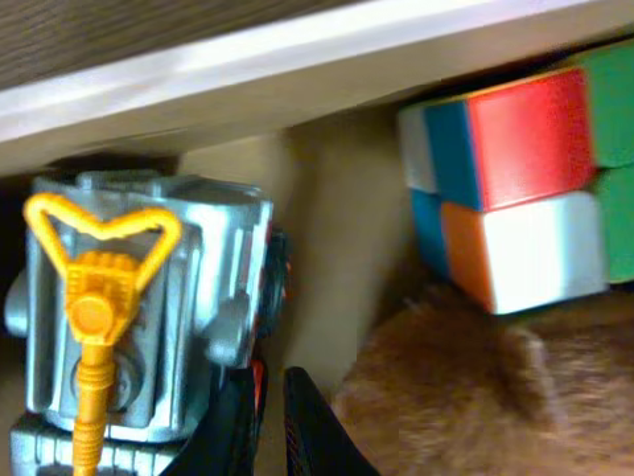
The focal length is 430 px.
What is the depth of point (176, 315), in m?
0.086
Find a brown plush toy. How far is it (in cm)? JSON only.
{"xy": [552, 394], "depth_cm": 8.5}
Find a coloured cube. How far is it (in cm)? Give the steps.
Pixel: (526, 249)
Opposite edges: (520, 205), (528, 307)
Apparent size = √((528 − 520)² + (307 − 205)²) = 102 px
True size ≈ 2.3 cm
Depth = focal length × true size / apparent size = 430 × 2.3 / 102 = 9.7 cm
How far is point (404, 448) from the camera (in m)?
0.094
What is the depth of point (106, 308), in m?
0.074
